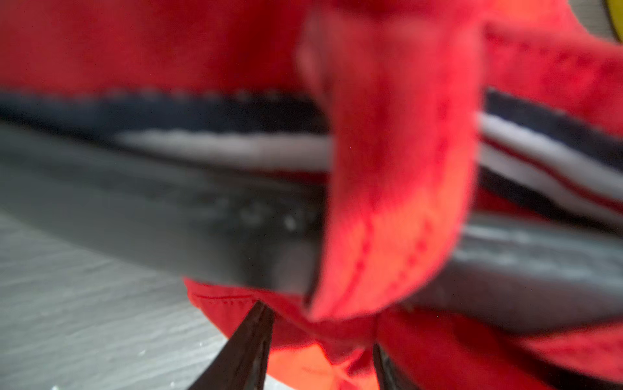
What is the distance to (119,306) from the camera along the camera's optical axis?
0.350 ft

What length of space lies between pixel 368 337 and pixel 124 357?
12.3cm

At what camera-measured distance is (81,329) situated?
0.103 meters

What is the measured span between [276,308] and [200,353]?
0.225ft

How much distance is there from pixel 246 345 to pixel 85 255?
9.3cm

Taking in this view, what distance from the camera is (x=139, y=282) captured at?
10.9 centimetres

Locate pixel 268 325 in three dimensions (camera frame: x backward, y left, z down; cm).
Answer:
(-9.3, 2.1, 5.5)

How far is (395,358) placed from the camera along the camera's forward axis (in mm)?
73

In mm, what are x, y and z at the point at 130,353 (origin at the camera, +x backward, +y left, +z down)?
(-108, 93, 77)

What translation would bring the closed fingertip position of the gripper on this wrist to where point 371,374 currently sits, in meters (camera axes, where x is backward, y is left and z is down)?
(0.037, -0.014, -0.004)

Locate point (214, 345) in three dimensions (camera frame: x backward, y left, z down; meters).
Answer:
(-0.117, 0.055, 0.080)

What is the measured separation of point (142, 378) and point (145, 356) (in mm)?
10

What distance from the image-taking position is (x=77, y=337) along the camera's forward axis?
103 millimetres

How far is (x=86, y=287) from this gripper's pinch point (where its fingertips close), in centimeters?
11.0

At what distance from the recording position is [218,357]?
65 millimetres

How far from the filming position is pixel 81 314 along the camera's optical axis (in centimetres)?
10.3

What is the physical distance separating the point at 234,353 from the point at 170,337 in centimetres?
7.2

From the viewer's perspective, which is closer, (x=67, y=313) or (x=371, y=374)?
(x=371, y=374)

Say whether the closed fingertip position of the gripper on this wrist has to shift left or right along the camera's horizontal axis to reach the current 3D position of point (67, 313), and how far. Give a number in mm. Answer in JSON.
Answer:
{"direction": "left", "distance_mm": 117}

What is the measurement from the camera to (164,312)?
11.1 centimetres

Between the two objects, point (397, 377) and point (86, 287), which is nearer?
point (397, 377)

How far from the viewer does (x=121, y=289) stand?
0.351ft
